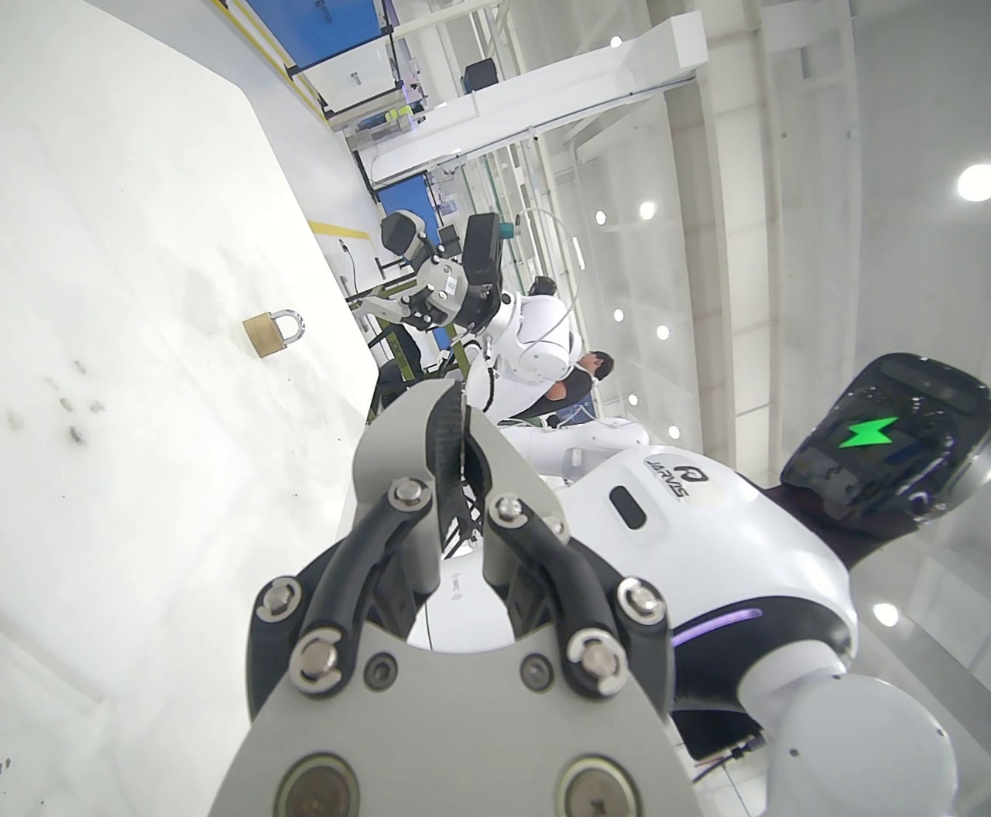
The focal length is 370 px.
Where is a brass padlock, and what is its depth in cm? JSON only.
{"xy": [263, 330], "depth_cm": 41.4}
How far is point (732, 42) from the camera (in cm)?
256.9
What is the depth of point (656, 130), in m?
3.569
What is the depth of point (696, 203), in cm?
349.6
